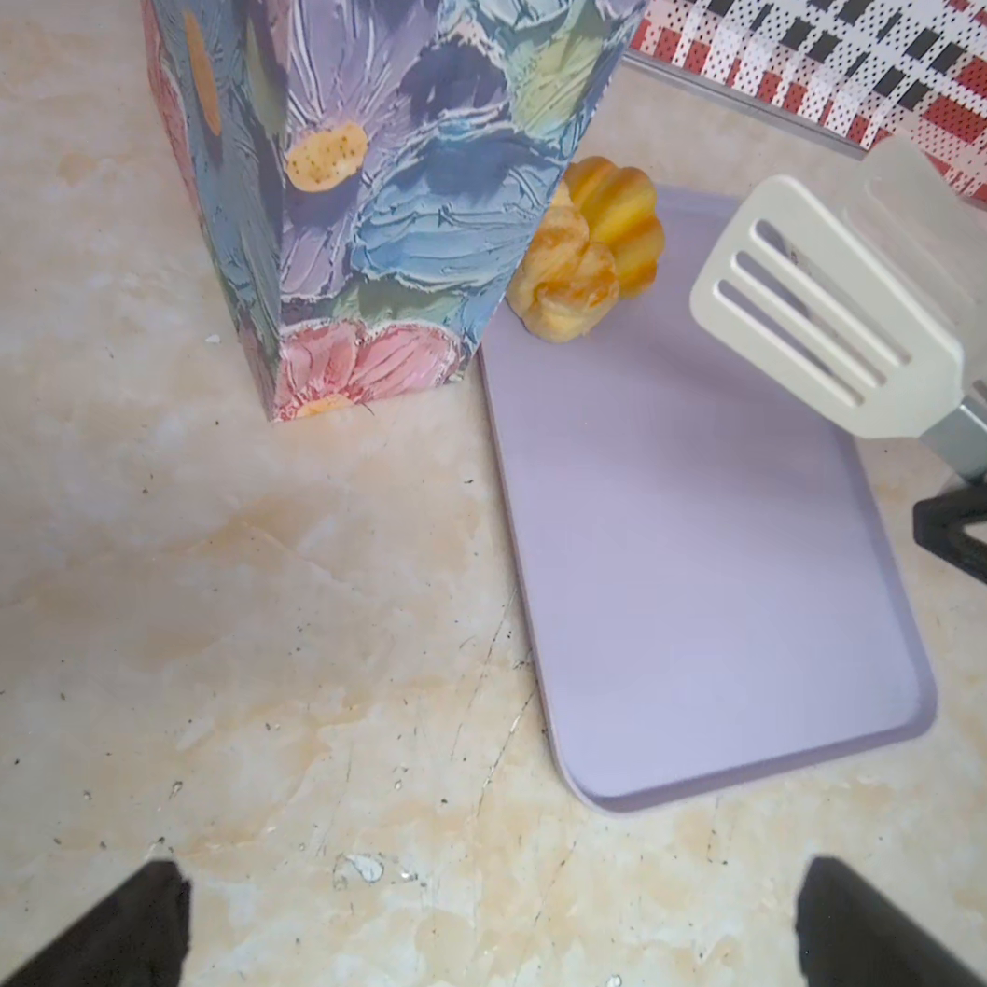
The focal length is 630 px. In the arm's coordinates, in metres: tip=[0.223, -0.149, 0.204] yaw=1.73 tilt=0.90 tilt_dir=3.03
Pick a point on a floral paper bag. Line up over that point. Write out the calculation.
Floral paper bag: pixel (375, 117)
Where the gripper would land: (333, 850)
Offset right in the image ≈ -0.023 m, ignoring height (the point only appears right of the landing spot because of the viewpoint)
Offset up in the image ≈ 0.189 m
Image right, in the arm's axes = (cos(yaw), sin(yaw)) = (cos(1.73), sin(1.73)) = (-0.159, 0.987)
Image up, in the arm's axes = (-sin(yaw), cos(yaw)) = (-0.987, -0.159)
Move = offset right × image right + offset up × image up = -0.023 × (-0.159, 0.987) + 0.189 × (-0.987, -0.159) = (-0.183, -0.053) m
New position = tip + move = (0.223, -0.149) + (-0.183, -0.053) = (0.040, -0.202) m
Distance to move = √((-0.183)² + (-0.053)²) = 0.191 m
Lined up before moving (within 0.02 m)? 0.191 ≥ 0.02, so no
